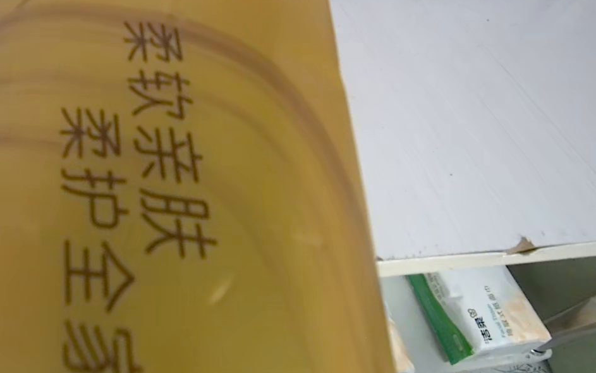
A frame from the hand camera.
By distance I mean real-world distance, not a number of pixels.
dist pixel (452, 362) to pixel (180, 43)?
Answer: Close to 495 mm.
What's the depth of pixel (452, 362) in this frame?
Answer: 500 mm from the camera.
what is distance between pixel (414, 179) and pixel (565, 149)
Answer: About 92 mm.
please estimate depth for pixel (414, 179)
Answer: 213 mm from the camera.
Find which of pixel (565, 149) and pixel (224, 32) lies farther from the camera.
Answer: Pixel (565, 149) lies farther out.
